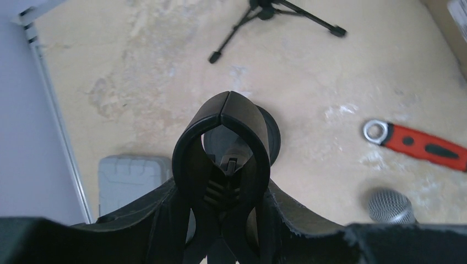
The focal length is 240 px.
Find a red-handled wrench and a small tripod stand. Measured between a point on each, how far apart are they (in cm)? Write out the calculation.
Red-handled wrench: pixel (401, 138), depth: about 30.9 cm
Small tripod stand: pixel (265, 15), depth: about 30.6 cm
Gap across the image: about 24.2 cm
Depth gap = 30.9 - 30.6 = 0.3 cm
Total distance = sqrt(gap across the image^2 + depth gap^2) = sqrt(24.2^2 + 0.3^2) = 24.2 cm
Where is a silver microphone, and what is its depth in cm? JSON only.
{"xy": [390, 204], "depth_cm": 29.3}
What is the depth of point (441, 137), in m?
0.312
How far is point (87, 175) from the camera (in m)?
0.454
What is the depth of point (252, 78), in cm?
36.6
